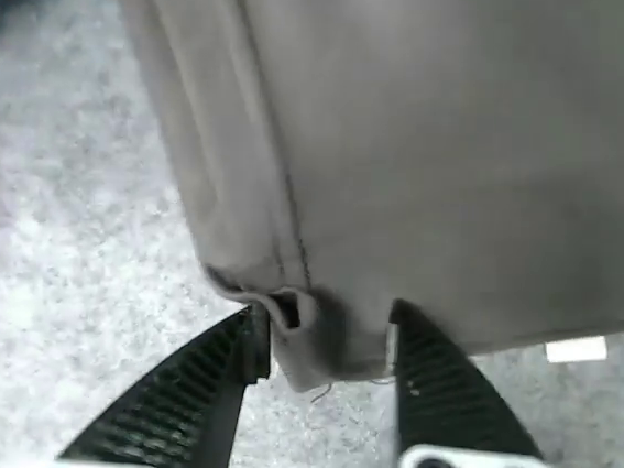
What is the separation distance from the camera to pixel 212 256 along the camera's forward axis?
12.8 cm

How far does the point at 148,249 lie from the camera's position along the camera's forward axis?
13.5 centimetres

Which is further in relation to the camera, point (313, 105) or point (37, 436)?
point (37, 436)

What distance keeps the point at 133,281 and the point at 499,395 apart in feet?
0.317

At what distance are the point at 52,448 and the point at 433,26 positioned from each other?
163mm

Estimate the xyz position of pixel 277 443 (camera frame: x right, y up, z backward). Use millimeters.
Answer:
(-11, -65, -155)

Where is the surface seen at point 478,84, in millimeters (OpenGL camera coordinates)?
(38, 34, -116)

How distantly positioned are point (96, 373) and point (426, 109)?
0.390ft

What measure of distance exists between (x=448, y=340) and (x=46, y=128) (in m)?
0.111

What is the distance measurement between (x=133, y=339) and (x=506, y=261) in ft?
0.342

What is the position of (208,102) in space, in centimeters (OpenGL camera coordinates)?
(-2.5, 3.1, -11.8)

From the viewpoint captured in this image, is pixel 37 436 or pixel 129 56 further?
pixel 37 436

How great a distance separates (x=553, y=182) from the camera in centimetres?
12.2

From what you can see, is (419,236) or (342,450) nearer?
(419,236)

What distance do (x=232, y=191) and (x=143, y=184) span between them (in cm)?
2.6

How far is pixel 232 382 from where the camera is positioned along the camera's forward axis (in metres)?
0.105

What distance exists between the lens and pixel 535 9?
0.369 ft

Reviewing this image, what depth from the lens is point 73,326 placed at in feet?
0.468

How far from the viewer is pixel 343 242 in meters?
0.125

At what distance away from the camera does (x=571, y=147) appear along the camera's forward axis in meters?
0.120

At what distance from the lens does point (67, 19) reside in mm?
118
